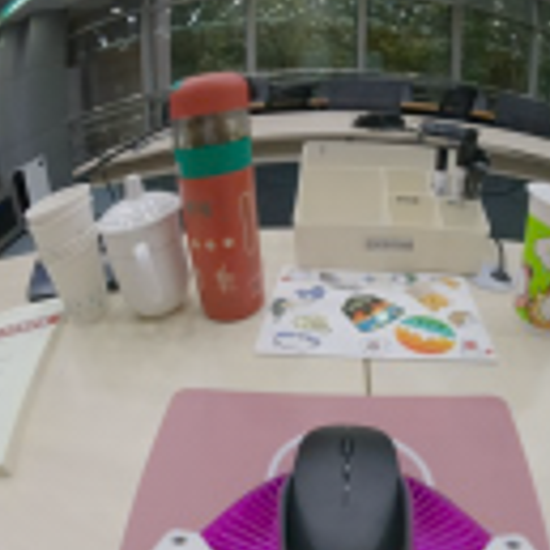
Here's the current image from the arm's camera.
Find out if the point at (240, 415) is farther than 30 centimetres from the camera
no
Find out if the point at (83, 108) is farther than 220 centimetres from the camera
yes
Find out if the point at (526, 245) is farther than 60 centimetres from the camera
no
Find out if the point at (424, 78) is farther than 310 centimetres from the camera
yes
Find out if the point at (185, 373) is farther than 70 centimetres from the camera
no
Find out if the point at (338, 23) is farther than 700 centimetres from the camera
no
